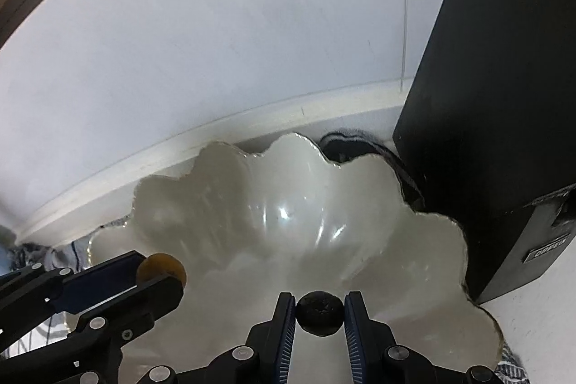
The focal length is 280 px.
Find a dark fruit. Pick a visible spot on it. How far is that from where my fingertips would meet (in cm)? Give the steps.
Where the fingertips would meet: pixel (322, 302), depth ~ 12.9 cm
Dark fruit: pixel (319, 310), depth ~ 11.9 cm
Forward = object depth - fingertip depth = 11.9 - 12.9 = -1.0 cm
Right of the fingertips ~ -0.1 cm
Down from the fingertips ~ 0.1 cm
Distance = sqrt(forward**2 + right**2 + down**2) = sqrt((-1.0)**2 + (-0.1)**2 + 0.1**2) = 1.0 cm
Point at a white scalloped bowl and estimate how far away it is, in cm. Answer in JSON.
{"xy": [253, 226], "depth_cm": 21.0}
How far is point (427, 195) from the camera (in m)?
0.189
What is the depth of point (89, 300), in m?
0.098
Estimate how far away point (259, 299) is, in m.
0.198
